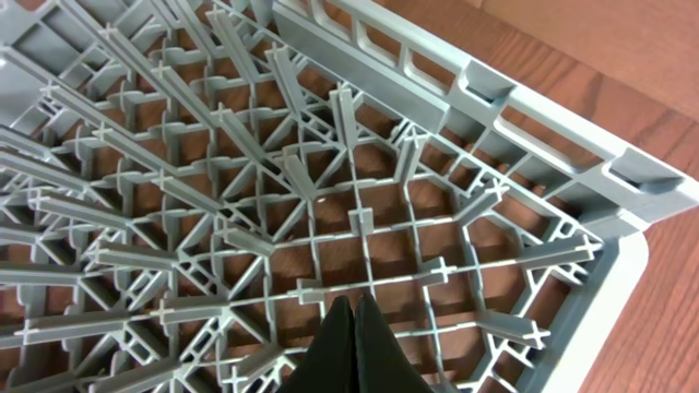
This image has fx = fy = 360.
Question: what is distance of point <248, 192> to the camera
(in centimeters)
Answer: around 29.3 cm

Question: Where along the depth axis is the rack at pixel <612, 272>, counting from the camera in centimeters?
Answer: around 24.0 cm

Question: Is point <312, 266> less than 40 cm away from where the picture was taken? Return a boolean.
Answer: true

Question: Between point <339, 269> and the rack at pixel <612, 272>, how far is it in centimeters?
Answer: around 19.1 cm

Question: What's the length of the vector from point <286, 134> to point <399, 293> in centimeters?
Answer: around 15.9 cm

